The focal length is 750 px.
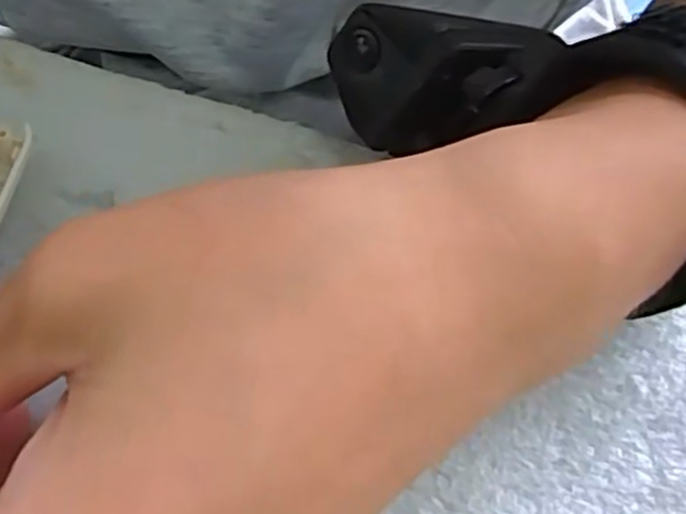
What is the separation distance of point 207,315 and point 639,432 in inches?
4.46

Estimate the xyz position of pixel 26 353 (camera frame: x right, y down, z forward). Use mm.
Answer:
(-49, 15, 112)

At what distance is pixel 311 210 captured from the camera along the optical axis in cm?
11.4

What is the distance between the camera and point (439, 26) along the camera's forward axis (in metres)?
0.17

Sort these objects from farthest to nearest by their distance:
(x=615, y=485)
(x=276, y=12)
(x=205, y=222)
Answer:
1. (x=276, y=12)
2. (x=615, y=485)
3. (x=205, y=222)

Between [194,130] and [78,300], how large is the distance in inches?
3.87

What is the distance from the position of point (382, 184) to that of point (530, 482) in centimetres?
8.5

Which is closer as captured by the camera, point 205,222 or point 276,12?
point 205,222

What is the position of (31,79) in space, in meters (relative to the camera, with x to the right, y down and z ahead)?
(-0.086, -0.049, 0.194)

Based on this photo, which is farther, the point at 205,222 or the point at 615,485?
the point at 615,485

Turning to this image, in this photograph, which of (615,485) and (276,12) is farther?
(276,12)

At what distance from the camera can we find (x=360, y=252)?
0.11 m

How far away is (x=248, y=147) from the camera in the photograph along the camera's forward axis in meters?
0.19

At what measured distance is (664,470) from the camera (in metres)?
0.17

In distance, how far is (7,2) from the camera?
269 mm

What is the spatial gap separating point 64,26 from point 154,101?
10.2 cm

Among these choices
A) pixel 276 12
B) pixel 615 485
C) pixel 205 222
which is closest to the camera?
pixel 205 222

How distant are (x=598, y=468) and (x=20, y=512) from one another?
4.85 inches

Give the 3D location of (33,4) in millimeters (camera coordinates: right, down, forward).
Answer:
(-118, -97, 269)

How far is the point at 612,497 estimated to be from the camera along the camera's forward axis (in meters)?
0.17

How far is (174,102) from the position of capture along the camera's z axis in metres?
0.20

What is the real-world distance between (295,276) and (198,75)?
168mm

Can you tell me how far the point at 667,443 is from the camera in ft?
0.58
